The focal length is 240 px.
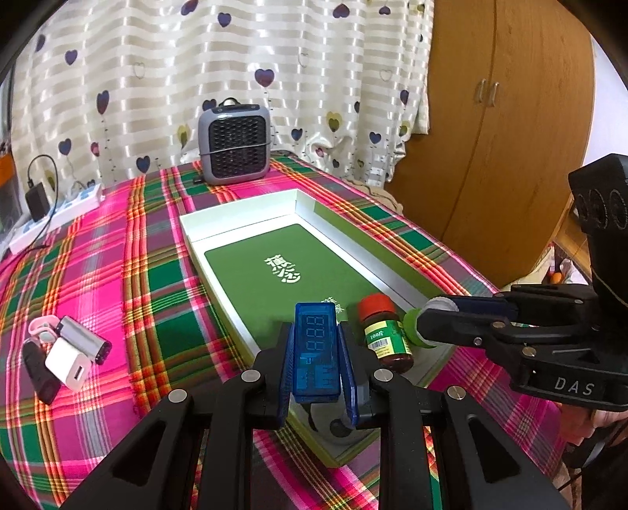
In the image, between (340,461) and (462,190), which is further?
(462,190)

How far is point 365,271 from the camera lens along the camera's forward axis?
23.3cm

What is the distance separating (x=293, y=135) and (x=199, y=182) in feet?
1.523

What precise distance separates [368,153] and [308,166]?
0.515 meters

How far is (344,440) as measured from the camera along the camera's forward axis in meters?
0.109

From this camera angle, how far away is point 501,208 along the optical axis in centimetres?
64.7

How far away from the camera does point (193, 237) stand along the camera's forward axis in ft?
0.751

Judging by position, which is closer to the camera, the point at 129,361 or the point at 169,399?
the point at 169,399

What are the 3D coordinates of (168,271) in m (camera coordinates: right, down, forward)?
(-0.143, 0.004, 0.210)

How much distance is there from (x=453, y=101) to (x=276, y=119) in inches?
25.96

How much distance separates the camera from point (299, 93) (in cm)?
61.9

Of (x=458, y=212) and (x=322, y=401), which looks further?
(x=458, y=212)

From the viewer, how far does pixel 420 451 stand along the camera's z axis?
43 mm

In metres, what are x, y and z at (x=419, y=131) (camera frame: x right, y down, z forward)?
(0.430, -0.548, 0.801)

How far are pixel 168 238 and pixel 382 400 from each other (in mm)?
275

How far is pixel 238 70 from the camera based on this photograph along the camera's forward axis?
481 millimetres

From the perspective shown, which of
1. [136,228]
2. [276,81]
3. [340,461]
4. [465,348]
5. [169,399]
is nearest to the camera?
[169,399]

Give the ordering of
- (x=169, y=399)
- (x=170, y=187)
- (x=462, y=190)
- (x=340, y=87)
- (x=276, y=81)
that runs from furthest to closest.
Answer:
1. (x=462, y=190)
2. (x=340, y=87)
3. (x=276, y=81)
4. (x=170, y=187)
5. (x=169, y=399)

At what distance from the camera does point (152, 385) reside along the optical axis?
125 mm

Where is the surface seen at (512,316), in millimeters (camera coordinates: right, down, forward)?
(122, 31, 108)

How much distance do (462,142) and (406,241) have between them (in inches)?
28.70

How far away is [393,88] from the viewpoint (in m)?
0.667

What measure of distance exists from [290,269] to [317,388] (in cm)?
14.1
